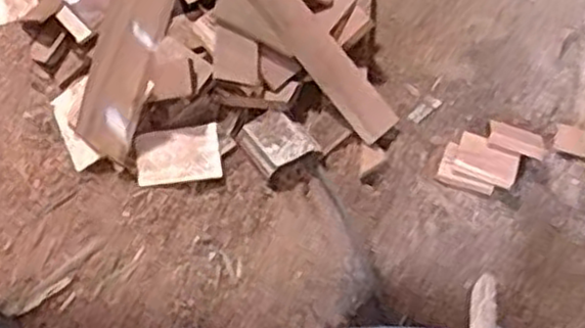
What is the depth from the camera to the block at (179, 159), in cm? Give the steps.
Edge pixels: (134, 161), (220, 151)
Physical span parallel to the image plane ≈ 7.1 cm
Span in the image = √((220 - 134)² + (161 - 151)²) = 87 px
Focal length ≈ 760 px
Depth = focal length × physical span / span in the image = 760 × 7.1 / 87 = 62.0 cm
